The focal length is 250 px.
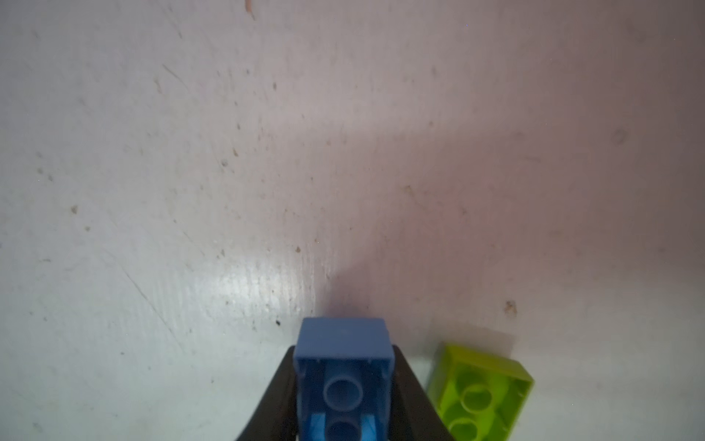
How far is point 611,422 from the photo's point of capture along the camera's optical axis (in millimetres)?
110

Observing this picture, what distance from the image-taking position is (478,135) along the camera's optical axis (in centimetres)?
9.1

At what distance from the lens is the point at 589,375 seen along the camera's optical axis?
0.11 m

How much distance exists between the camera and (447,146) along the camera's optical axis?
0.09m

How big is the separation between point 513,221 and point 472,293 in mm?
32

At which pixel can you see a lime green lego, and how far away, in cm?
(480,390), 10.0 cm

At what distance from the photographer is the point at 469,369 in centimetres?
9.9

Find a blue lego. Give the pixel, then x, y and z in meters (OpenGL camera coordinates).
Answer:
[343,381], at (0.002, -0.050, -0.081)

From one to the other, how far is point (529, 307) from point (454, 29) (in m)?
0.10

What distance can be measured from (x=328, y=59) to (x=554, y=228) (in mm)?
105

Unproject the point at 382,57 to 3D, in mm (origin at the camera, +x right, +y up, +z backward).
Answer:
(16, 54, -89)

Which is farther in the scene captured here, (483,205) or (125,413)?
(125,413)

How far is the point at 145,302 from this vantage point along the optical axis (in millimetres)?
117

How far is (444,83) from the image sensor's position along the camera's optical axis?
8.9cm

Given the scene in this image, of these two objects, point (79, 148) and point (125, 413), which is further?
point (125, 413)

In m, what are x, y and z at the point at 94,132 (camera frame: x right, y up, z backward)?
(-0.101, 0.033, -0.102)

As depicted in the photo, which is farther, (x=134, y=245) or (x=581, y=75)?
(x=134, y=245)

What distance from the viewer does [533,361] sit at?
0.11 meters

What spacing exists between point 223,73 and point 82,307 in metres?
0.12
